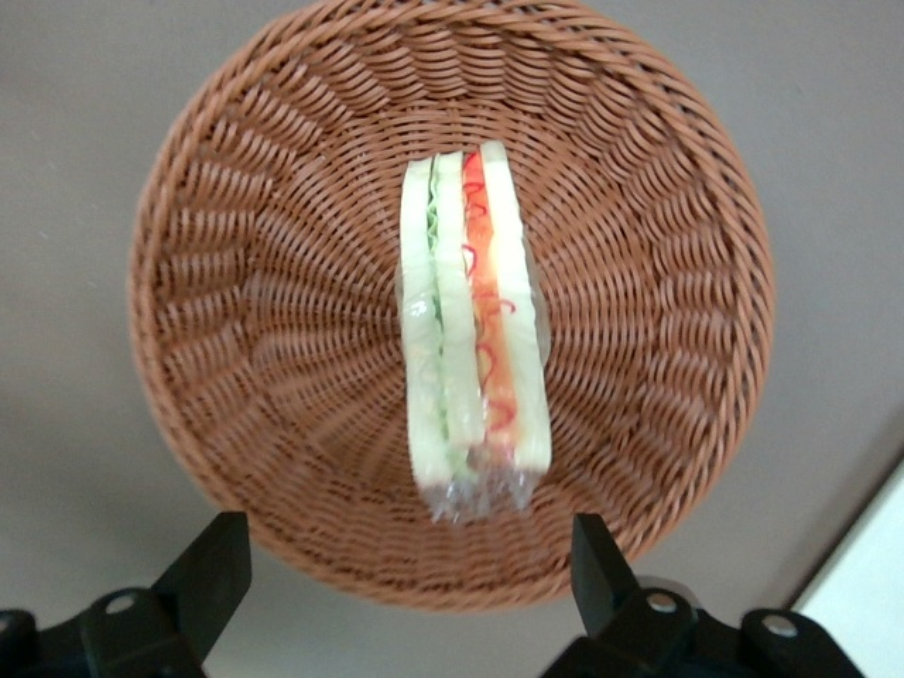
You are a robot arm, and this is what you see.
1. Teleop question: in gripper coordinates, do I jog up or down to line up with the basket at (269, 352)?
up
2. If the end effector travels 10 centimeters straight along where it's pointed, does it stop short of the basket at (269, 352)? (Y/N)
Y
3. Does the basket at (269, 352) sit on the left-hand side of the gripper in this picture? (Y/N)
Y
